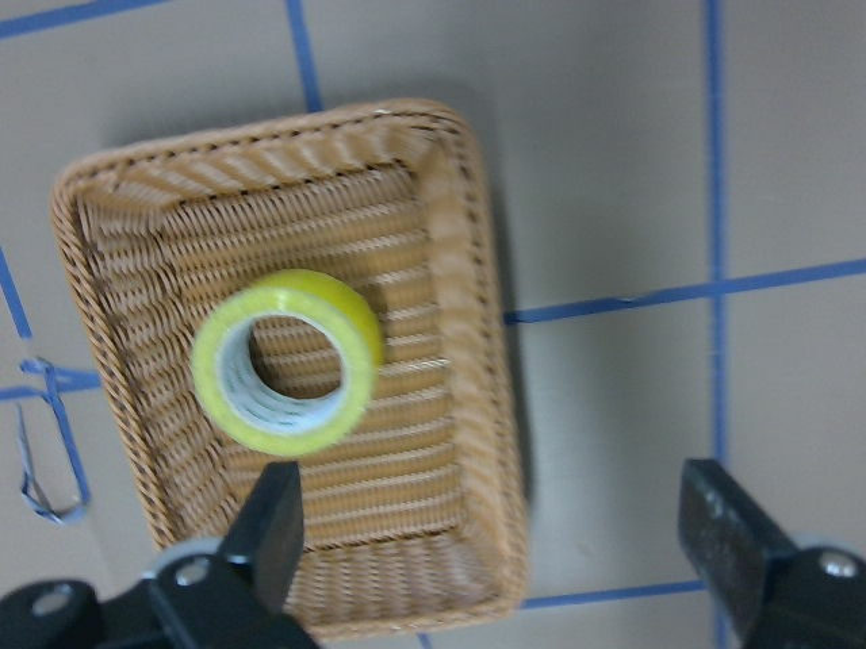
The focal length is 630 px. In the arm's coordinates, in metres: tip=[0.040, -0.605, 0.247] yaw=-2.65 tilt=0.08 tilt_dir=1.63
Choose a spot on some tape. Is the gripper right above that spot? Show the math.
Tape: at (272, 422)
Going straight down, the gripper lands at: (484, 287)
Offset right in the image ≈ -0.136 m
Offset up in the image ≈ -0.091 m
Image right, in the arm's axes = (cos(yaw), sin(yaw)) = (cos(-2.65), sin(-2.65)) = (-0.882, -0.472)
Image up, in the arm's axes = (-sin(yaw), cos(yaw)) = (0.472, -0.882)
Move = offset right × image right + offset up × image up = -0.136 × (-0.882, -0.472) + (-0.091) × (0.472, -0.882) = (0.077, 0.144) m
New position = tip + move = (0.040, -0.605) + (0.077, 0.144) = (0.117, -0.461) m
Length of the move = √(0.077² + 0.144²) = 0.163 m
Lined up (within 0.02 m)? 0.163 ≥ 0.02, so no
